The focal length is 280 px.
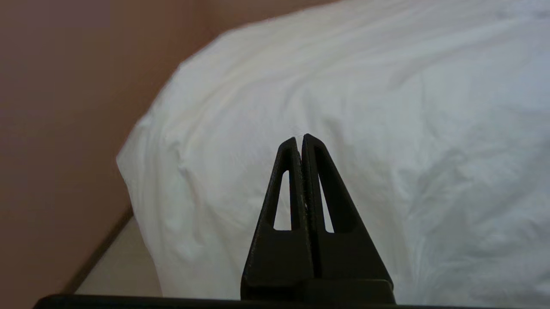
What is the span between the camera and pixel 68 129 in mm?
1080

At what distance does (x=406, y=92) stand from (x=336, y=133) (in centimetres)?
11.1

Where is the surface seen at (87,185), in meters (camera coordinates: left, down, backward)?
(0.762, 0.120, -1.122)

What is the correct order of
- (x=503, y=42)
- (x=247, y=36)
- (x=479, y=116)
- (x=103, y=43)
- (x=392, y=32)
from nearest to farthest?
1. (x=479, y=116)
2. (x=503, y=42)
3. (x=392, y=32)
4. (x=247, y=36)
5. (x=103, y=43)

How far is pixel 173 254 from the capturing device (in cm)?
45.5

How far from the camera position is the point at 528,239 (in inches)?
12.35

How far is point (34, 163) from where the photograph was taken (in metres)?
0.94

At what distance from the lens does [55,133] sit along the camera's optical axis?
1.02 metres

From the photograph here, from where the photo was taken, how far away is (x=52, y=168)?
1.00m

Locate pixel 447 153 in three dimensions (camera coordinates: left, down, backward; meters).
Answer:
(-0.206, -0.003, -0.333)

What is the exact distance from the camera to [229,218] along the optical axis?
406 mm

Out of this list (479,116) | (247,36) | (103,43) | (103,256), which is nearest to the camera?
(479,116)

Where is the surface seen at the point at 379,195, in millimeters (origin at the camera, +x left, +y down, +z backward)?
(-132, 51, -355)

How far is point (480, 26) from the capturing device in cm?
53.2

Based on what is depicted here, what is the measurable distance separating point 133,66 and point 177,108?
119.3 centimetres

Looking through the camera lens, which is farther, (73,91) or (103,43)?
(103,43)

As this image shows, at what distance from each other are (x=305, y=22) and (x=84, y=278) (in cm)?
121.4

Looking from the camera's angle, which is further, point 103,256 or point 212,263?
point 103,256

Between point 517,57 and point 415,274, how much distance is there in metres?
0.32

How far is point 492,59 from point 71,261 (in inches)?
53.10

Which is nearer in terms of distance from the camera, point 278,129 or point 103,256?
point 278,129

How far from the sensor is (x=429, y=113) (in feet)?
1.16

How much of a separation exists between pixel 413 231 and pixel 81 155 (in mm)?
1227
